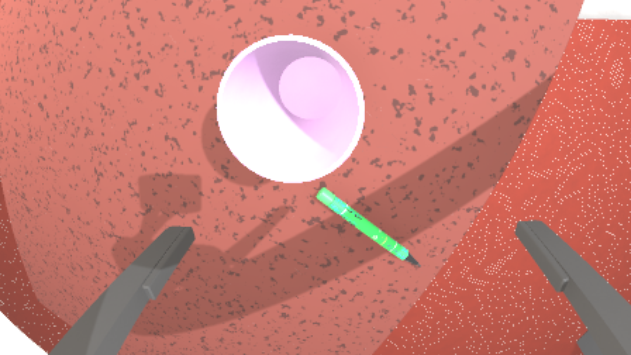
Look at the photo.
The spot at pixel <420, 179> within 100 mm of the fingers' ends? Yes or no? No
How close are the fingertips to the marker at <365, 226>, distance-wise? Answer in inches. 8.4 in
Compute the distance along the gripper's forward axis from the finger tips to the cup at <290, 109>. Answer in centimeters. 18.6 cm
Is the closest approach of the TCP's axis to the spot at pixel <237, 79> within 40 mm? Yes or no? No
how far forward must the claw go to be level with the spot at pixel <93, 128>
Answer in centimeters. 19.1 cm
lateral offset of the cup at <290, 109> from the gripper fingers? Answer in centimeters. 5.3 cm left
